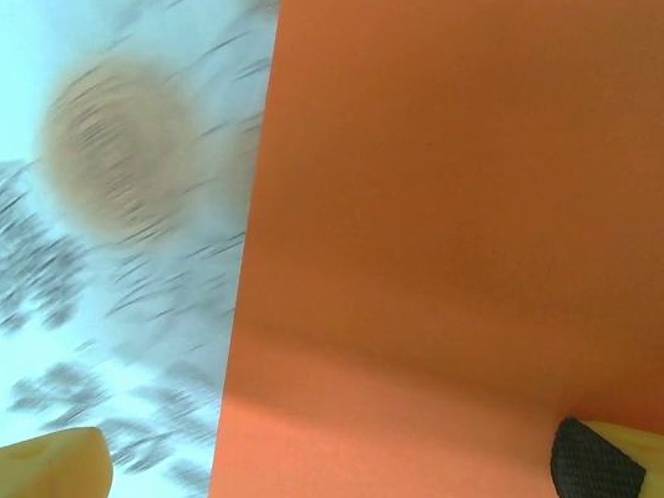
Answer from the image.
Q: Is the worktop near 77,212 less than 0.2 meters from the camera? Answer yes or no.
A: yes
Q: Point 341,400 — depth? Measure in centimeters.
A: 10.2 centimeters
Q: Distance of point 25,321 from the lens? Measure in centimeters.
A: 12.4 centimeters
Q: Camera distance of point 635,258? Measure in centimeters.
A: 8.6 centimeters
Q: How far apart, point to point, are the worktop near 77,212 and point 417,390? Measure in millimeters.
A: 88 millimeters
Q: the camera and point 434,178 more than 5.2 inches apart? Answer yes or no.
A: no
